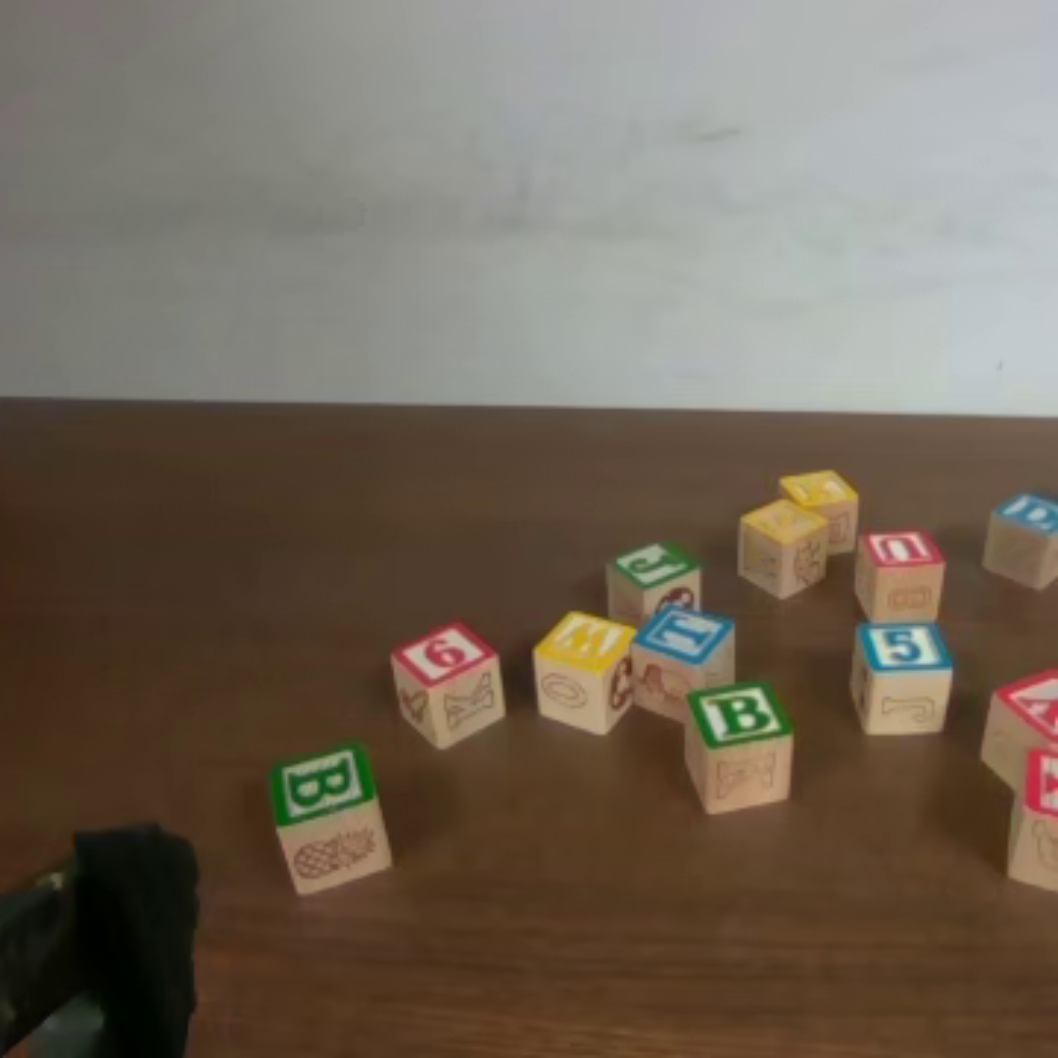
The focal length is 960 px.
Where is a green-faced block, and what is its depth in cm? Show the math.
Position in the image: (321, 783)
Opposite edges: (275, 797), (368, 770)
Span in pixels = sqrt((368 - 275)^2 + (797 - 770)^2) = 97 px
Real span: about 2.9 cm
Distance from the camera = focal length * real span / span in pixels = 960 * 2.9 / 97 = 28.7 cm
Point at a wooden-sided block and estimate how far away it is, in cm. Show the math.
Position in the image: (739, 733)
Opposite edges: (730, 685), (749, 807)
Span in pixels = sqrt((749 - 730)^2 + (807 - 685)^2) = 123 px
Real span: about 4.1 cm
Distance from the camera = focal length * real span / span in pixels = 960 * 4.1 / 123 = 32.0 cm
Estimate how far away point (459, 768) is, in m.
0.347
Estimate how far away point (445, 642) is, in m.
0.363
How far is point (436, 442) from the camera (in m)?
0.591
